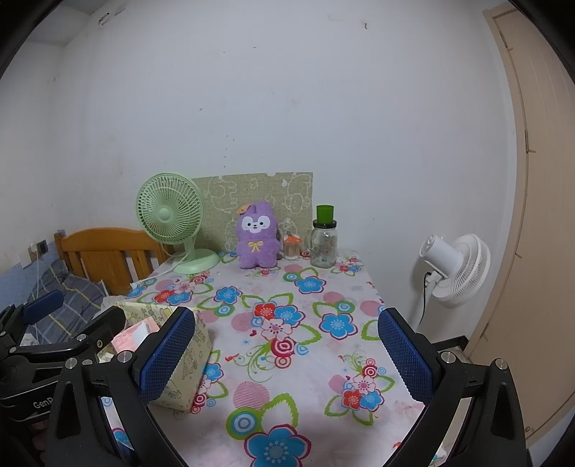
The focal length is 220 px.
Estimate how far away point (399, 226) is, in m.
0.768
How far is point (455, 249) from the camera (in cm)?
64.9
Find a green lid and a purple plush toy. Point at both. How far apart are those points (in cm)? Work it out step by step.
Green lid: at (324, 211), depth ≈ 63.1 cm
Purple plush toy: at (258, 245), depth ≈ 67.6 cm
Gap across the image ≈ 21.8 cm
Depth gap = 67.6 - 63.1 = 4.5 cm
Distance = sqrt(gap across the image^2 + depth gap^2) = sqrt(21.8^2 + 4.5^2) = 22.3 cm
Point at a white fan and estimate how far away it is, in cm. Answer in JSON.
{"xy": [462, 263], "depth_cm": 58.6}
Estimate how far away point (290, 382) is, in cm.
30.7
